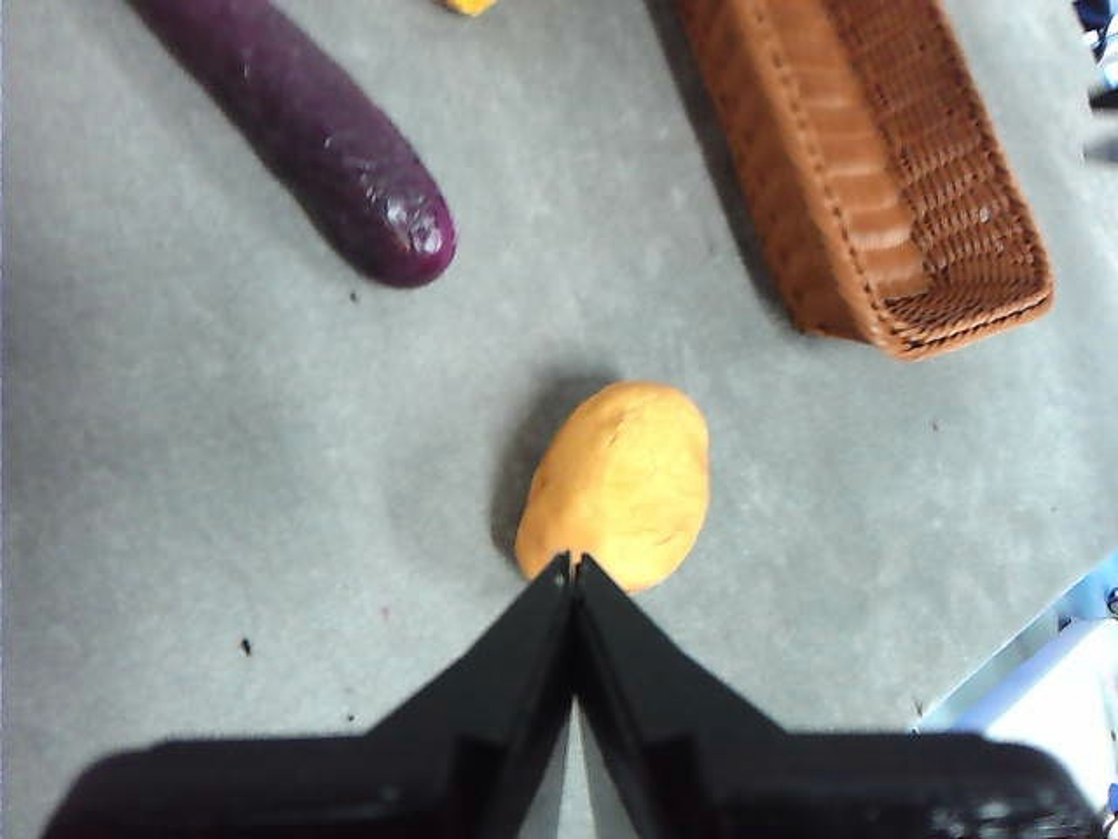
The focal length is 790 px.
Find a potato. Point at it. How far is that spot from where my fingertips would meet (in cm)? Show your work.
Where the fingertips would meet: at (571, 580), depth ~ 13.3 cm
Potato: at (621, 481), depth ~ 26.0 cm
Forward = object depth - fingertip depth = 26.0 - 13.3 = 12.7 cm
Right of the fingertips ~ 1.6 cm
Down from the fingertips ~ -0.7 cm
Total distance = sqrt(forward**2 + right**2 + down**2) = sqrt(12.7**2 + 1.6**2 + (-0.7)**2) = 12.8 cm
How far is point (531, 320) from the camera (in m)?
0.324
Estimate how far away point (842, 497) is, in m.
0.403
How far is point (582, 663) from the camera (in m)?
0.107
